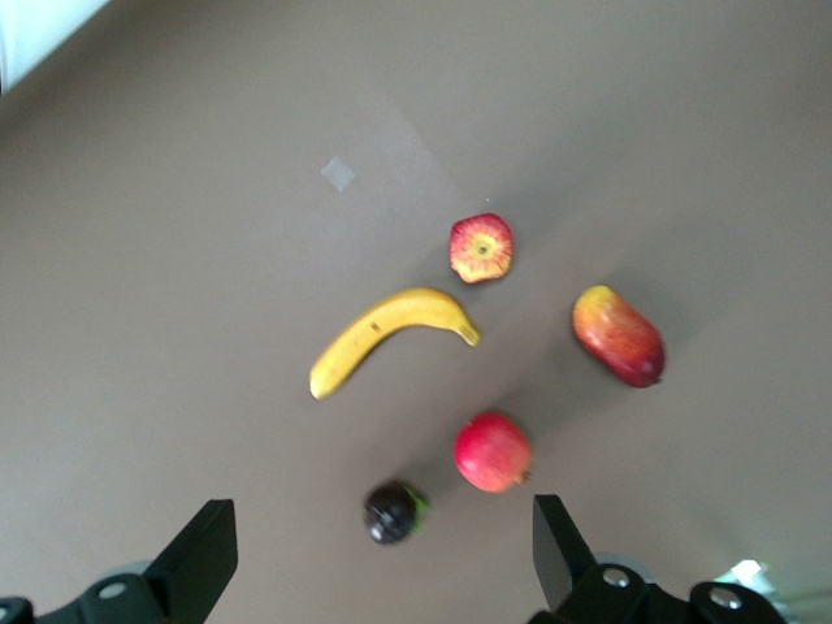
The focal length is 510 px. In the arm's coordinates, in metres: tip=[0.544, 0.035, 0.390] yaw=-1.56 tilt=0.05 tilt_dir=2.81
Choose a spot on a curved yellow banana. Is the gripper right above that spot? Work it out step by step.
Curved yellow banana: at (417, 306)
Spot straight below the gripper: (416, 326)
Error right in the picture ≈ 0.002 m
Error up in the picture ≈ 0.025 m
Picture right, in the arm's axes = (cos(yaw), sin(yaw)) = (cos(-1.56), sin(-1.56)) = (0.011, -1.000)
Picture up, in the arm's axes = (-sin(yaw), cos(yaw)) = (1.000, 0.011)
Move = error right × picture right + error up × picture up = 0.002 × (0.011, -1.000) + 0.025 × (1.000, 0.011) = (0.025, -0.002) m
Target = tip + move = (0.544, 0.035) + (0.025, -0.002) = (0.569, 0.033) m
Distance to move = √(0.025² + (-0.002)²) = 0.025 m
Lined up (within 0.02 m)? 0.025 ≥ 0.02, so no
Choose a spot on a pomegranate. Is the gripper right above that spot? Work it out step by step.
Pomegranate: at (492, 451)
Spot straight below the gripper: (416, 326)
Error right in the picture ≈ 0.075 m
Error up in the picture ≈ -0.118 m
Picture right, in the arm's axes = (cos(yaw), sin(yaw)) = (cos(-1.56), sin(-1.56)) = (0.011, -1.000)
Picture up, in the arm's axes = (-sin(yaw), cos(yaw)) = (1.000, 0.011)
Move = error right × picture right + error up × picture up = 0.075 × (0.011, -1.000) + (-0.118) × (1.000, 0.011) = (-0.117, -0.076) m
Target = tip + move = (0.544, 0.035) + (-0.117, -0.076) = (0.427, -0.041) m
Distance to move = √((-0.117)² + (-0.076)²) = 0.140 m
Lined up (within 0.02 m)? 0.140 ≥ 0.02, so no
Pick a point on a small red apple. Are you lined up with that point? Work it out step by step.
Small red apple: at (481, 237)
Spot straight below the gripper: (416, 326)
Error right in the picture ≈ 0.065 m
Error up in the picture ≈ 0.094 m
Picture right, in the arm's axes = (cos(yaw), sin(yaw)) = (cos(-1.56), sin(-1.56)) = (0.011, -1.000)
Picture up, in the arm's axes = (-sin(yaw), cos(yaw)) = (1.000, 0.011)
Move = error right × picture right + error up × picture up = 0.065 × (0.011, -1.000) + 0.094 × (1.000, 0.011) = (0.095, -0.064) m
Target = tip + move = (0.544, 0.035) + (0.095, -0.064) = (0.639, -0.029) m
Distance to move = √(0.095² + (-0.064)²) = 0.115 m
Lined up (within 0.02 m)? 0.115 ≥ 0.02, so no
